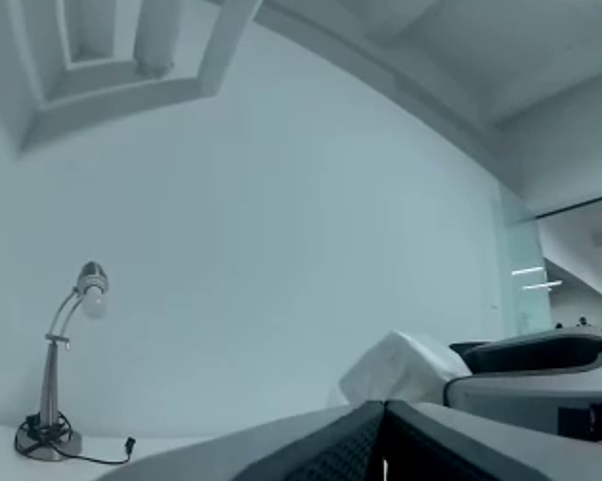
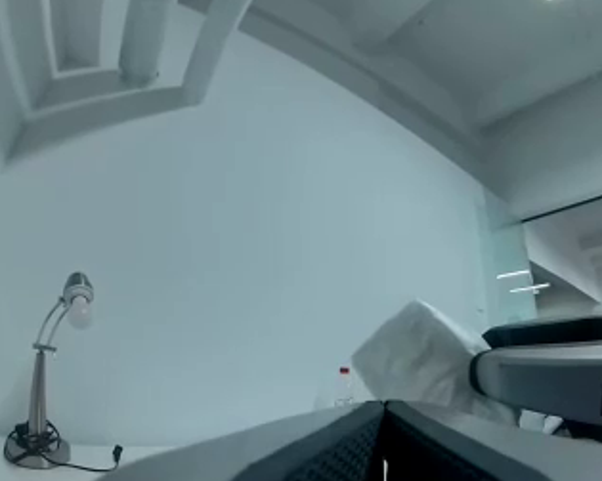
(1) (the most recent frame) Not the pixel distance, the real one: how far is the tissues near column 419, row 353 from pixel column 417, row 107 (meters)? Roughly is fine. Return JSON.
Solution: {"answer_m": 2.4}
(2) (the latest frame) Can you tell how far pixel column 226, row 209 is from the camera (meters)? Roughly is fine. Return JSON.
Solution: {"answer_m": 1.0}
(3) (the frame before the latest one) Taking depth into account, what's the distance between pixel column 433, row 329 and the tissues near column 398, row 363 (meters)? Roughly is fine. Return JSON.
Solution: {"answer_m": 1.2}
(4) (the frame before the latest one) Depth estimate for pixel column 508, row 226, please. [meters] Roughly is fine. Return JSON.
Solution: {"answer_m": 1.8}
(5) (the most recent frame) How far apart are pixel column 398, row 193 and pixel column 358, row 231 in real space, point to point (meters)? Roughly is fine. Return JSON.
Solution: {"answer_m": 0.4}
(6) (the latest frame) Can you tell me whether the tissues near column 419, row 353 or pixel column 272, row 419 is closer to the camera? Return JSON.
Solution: {"answer": "tissues near column 419, row 353"}
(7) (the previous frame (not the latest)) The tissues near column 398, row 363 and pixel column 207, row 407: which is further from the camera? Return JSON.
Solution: {"answer": "pixel column 207, row 407"}
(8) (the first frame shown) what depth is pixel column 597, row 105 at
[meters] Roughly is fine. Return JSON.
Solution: {"answer_m": 1.6}
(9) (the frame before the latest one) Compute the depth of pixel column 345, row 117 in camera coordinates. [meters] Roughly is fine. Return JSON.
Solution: {"answer_m": 1.3}
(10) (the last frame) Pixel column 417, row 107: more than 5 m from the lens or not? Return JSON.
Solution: {"answer": false}
